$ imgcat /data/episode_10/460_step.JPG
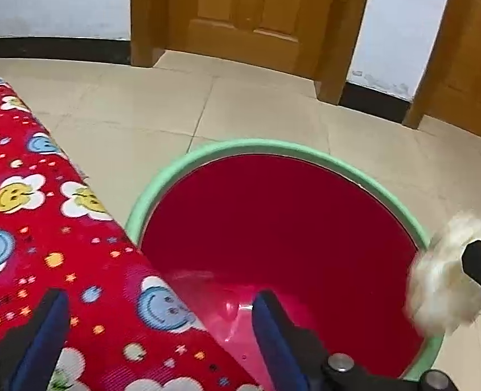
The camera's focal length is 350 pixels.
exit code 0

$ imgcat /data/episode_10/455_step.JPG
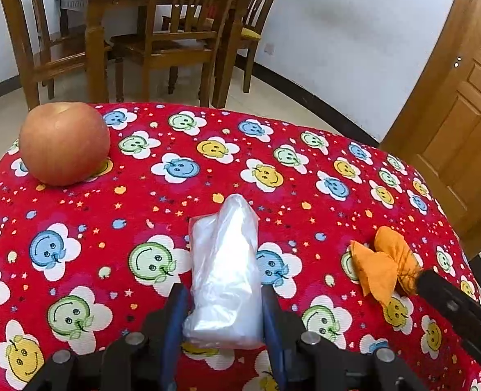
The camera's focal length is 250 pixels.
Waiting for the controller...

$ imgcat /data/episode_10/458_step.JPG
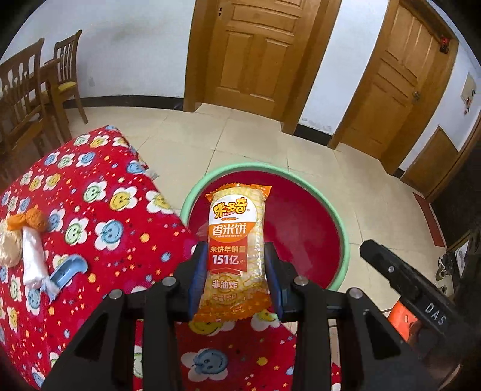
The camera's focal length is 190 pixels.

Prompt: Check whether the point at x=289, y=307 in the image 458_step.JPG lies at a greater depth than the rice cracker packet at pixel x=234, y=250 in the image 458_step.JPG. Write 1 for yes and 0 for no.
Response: 0

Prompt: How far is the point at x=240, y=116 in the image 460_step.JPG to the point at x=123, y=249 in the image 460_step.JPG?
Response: 121 centimetres

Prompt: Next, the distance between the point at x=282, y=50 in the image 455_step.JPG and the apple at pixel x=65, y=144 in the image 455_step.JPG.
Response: 197 centimetres

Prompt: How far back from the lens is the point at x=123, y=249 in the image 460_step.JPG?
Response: 18 centimetres

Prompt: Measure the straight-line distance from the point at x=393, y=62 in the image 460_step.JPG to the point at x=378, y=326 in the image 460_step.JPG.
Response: 141 centimetres

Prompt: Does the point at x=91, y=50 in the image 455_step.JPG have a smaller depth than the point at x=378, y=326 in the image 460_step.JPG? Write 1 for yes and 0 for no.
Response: 0

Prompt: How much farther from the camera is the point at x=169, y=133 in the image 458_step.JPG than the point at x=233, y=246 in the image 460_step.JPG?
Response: 84 centimetres

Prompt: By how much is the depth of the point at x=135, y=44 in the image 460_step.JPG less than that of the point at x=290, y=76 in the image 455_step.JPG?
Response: 33 centimetres

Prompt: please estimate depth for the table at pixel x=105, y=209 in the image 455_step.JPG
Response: 16 centimetres

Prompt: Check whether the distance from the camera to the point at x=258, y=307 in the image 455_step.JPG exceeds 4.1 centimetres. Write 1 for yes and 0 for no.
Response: 1

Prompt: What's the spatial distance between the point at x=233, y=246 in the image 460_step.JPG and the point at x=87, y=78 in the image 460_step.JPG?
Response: 135 centimetres

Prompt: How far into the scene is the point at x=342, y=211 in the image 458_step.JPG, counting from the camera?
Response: 104 centimetres

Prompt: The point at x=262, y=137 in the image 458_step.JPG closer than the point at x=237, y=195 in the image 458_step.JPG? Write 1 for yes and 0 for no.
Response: 0

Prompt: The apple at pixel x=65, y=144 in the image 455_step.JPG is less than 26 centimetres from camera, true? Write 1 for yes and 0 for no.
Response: 1

